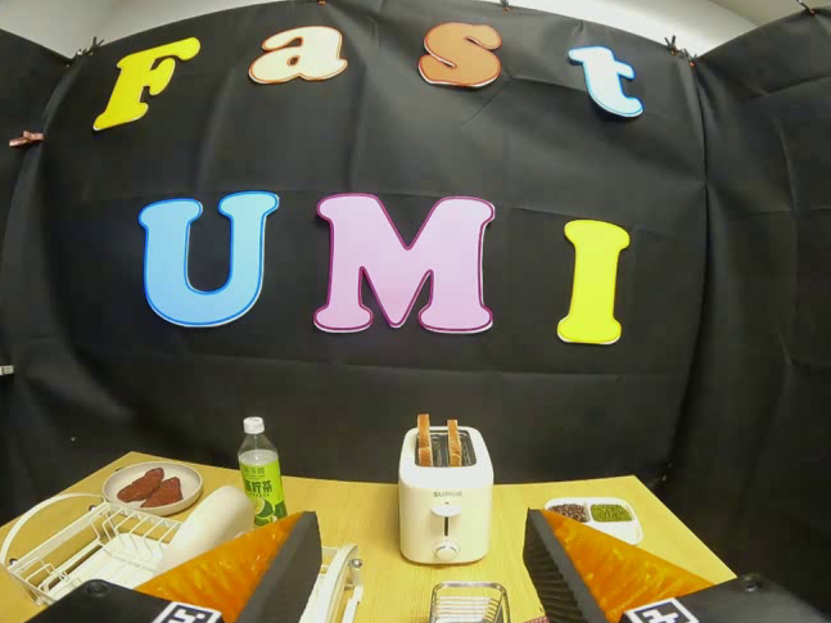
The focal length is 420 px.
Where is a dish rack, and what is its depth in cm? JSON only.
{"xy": [108, 544], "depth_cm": 41.8}
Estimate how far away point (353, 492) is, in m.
0.73
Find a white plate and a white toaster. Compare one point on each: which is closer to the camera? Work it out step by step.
White plate: pixel (177, 470), depth ≈ 69.3 cm
White toaster: pixel (446, 492), depth ≈ 47.7 cm
Depths: 47.7 < 69.3
Closer: white toaster
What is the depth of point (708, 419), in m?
0.86
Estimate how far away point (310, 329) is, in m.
0.79
